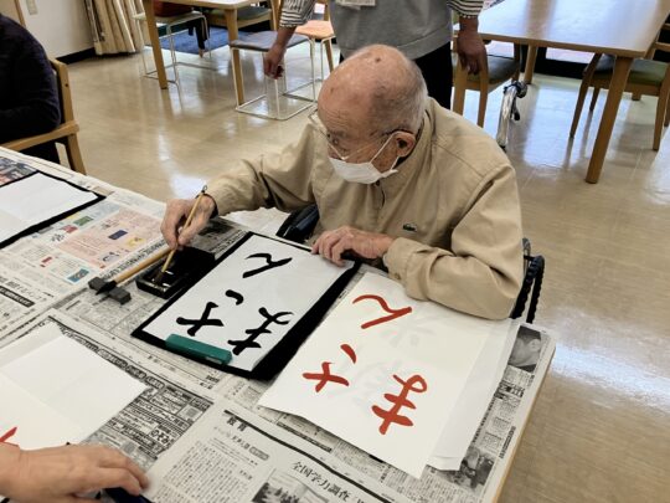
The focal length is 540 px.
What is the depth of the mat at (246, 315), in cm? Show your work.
Endpoints: (133, 334), (358, 266)
True size ≈ 43.8 cm
Size in the image = √((358 - 133)² + (334 - 266)²) = 235 px
Distance from the camera = focal length × true size / size in the image = 540 × 43.8 / 235 = 100.6 cm
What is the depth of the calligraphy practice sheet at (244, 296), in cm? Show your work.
Endpoints: (132, 335), (356, 266)
True size ≈ 43.5 cm
Size in the image = √((356 - 132)² + (335 - 266)²) = 234 px
Distance from the camera = focal length × true size / size in the image = 540 × 43.5 / 234 = 100.4 cm
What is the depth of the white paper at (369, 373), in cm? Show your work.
Endpoints: (308, 336), (483, 418)
True size ≈ 30.8 cm
Size in the image = √((483 - 308)² + (418 - 336)²) = 193 px
Distance from the camera = focal length × true size / size in the image = 540 × 30.8 / 193 = 86.2 cm
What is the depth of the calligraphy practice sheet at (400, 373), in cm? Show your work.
Endpoints: (311, 333), (485, 415)
True size ≈ 30.7 cm
Size in the image = √((485 - 311)² + (415 - 333)²) = 192 px
Distance from the camera = focal length × true size / size in the image = 540 × 30.7 / 192 = 86.3 cm
